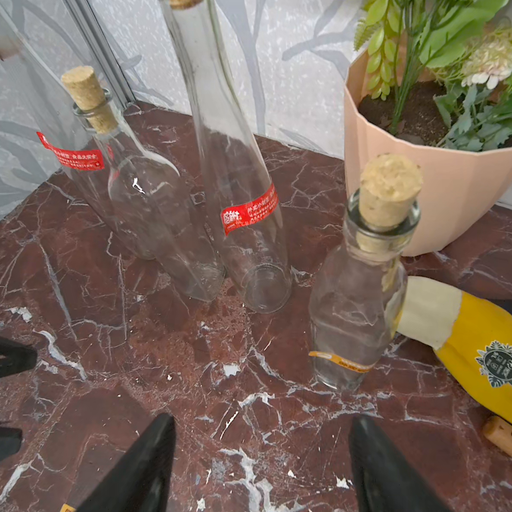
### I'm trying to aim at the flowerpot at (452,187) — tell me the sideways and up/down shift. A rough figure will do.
The offset is 7 inches to the right and 1 inch up.

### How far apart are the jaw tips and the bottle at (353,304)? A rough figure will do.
That's about 4 inches.

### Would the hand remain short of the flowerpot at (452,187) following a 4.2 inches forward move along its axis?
Yep

